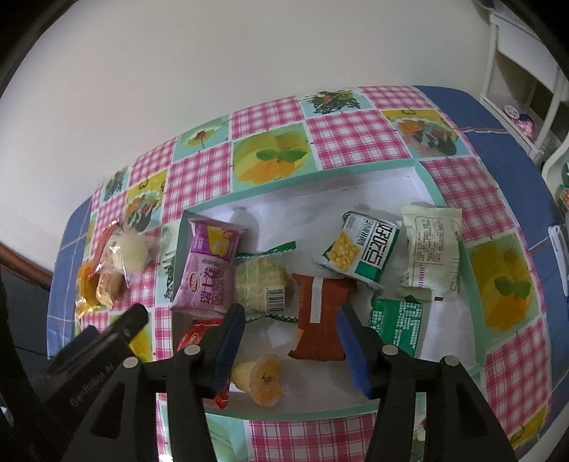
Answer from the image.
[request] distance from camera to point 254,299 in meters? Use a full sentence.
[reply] The depth of point 254,299 is 0.19 metres.
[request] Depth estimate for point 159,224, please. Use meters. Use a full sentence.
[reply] Point 159,224 sits 0.29 metres from the camera.
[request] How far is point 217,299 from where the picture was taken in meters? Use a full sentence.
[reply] The distance from the camera to point 217,299 is 0.19 metres.
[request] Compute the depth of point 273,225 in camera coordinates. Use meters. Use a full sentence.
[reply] Relative to the camera, point 273,225 sits at a depth of 0.24 metres.
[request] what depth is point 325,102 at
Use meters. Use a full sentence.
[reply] Point 325,102 is at a depth of 0.30 metres.
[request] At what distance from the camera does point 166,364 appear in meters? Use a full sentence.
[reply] The camera sees point 166,364 at a depth of 0.07 metres.
